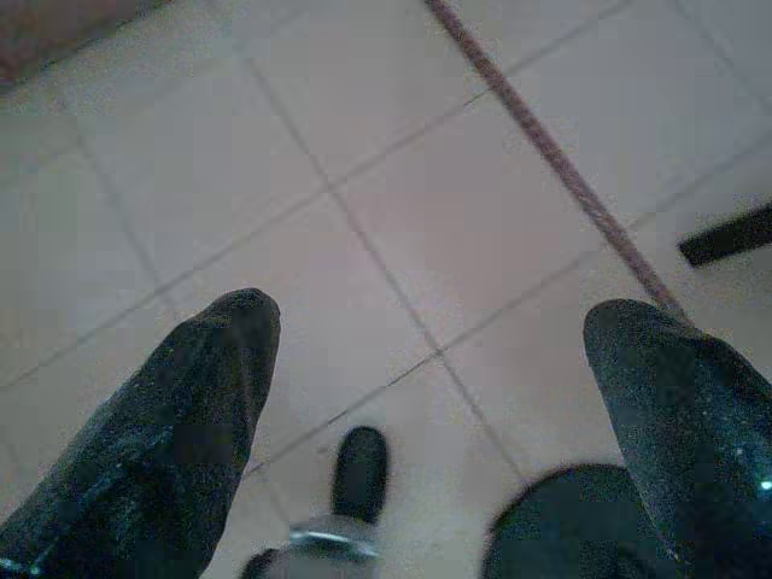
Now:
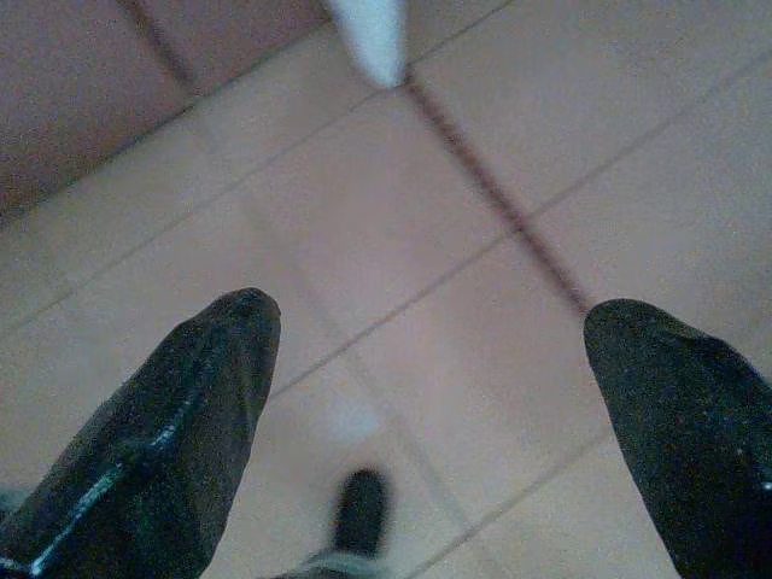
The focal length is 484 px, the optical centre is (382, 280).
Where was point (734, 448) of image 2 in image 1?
on the gripper
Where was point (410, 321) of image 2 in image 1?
[391, 160]
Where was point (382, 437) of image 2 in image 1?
[362, 260]
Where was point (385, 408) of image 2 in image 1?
[365, 235]
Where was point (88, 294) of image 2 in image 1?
[95, 137]
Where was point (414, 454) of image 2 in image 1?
[390, 275]
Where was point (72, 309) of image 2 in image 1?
[80, 149]
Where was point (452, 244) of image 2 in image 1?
[432, 94]
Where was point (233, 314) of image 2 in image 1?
on the gripper
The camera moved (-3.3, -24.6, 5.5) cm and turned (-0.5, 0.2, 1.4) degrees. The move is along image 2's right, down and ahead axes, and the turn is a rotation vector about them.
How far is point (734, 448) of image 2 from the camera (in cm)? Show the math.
Match in image 1: it moves with the camera, so can't triangulate
Depth ≈ 6.1 cm
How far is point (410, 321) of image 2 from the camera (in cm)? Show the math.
Match in image 1: (391, 160)
Lens distortion: small
Corrected for the turn = (391, 160) rotated by (0.5, -0.2, -1.4) degrees = (386, 155)
Disparity in y = 155 - 321 = -166 px
Pixels from centre = 155 - 280 = -125 px
Depth = (focal length · move down - pixels from centre · move ahead) / disparity = (484 · (-24.6) - (-125) · 5.5) / (-166) = (-11906.4 - (-687.5)) / (-166) = -11218.9 / (-166) = 67.6 cm
